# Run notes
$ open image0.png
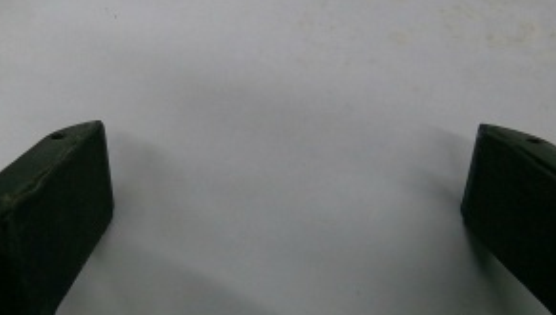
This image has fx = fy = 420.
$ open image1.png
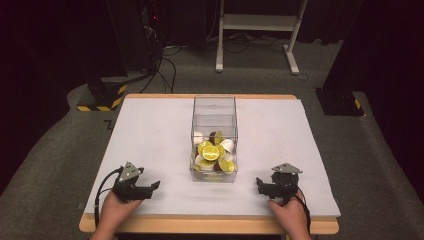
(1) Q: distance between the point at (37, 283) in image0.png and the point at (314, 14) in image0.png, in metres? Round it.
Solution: Roughly 0.14 meters.
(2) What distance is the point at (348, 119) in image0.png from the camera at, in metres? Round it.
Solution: Roughly 0.15 meters.
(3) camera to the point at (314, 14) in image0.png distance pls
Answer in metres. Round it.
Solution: Roughly 0.17 meters.
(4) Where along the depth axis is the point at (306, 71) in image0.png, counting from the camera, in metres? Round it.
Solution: Roughly 0.16 meters.
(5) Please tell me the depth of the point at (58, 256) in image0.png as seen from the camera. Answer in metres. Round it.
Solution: Roughly 0.08 meters.
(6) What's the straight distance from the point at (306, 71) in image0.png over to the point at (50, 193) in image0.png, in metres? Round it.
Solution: Roughly 0.11 meters.
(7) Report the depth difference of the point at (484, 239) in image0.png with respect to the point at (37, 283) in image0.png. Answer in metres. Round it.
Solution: Roughly 0.03 meters.
